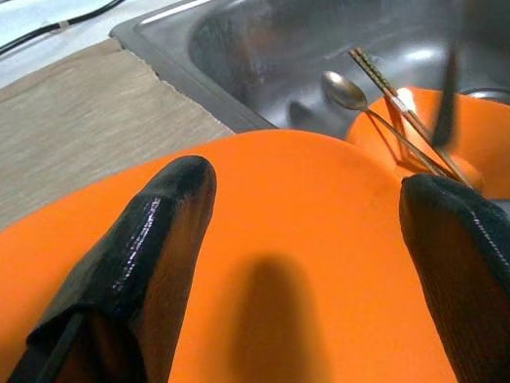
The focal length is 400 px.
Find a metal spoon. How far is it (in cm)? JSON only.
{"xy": [345, 93], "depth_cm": 45.8}
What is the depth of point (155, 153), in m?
0.23
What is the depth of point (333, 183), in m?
0.16
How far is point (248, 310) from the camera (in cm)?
14.0
